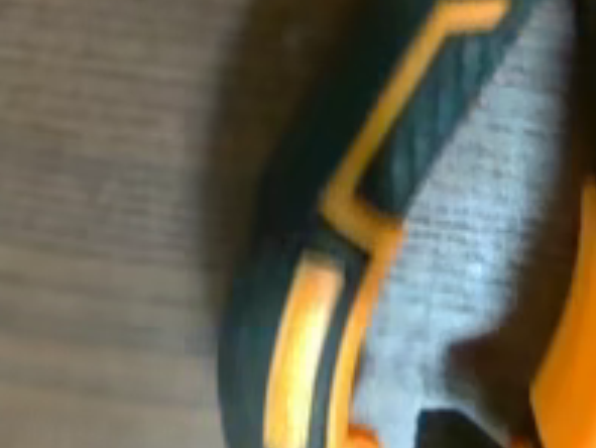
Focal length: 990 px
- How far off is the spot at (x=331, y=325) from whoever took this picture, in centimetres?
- 11.0 centimetres.
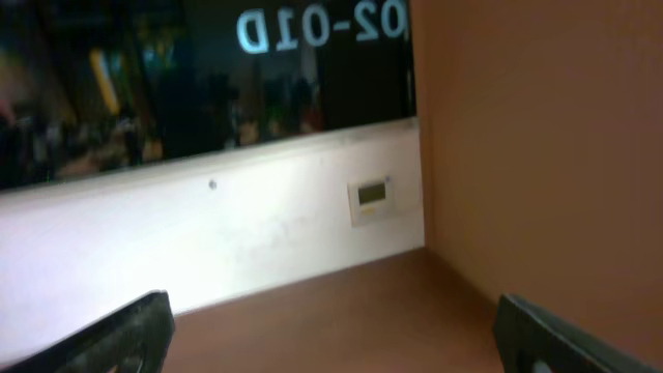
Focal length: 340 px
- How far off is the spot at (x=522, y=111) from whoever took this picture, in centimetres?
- 59.1 centimetres.
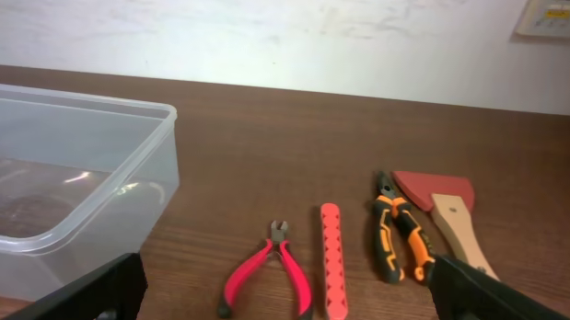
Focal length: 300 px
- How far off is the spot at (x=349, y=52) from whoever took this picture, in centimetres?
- 56.2 centimetres.
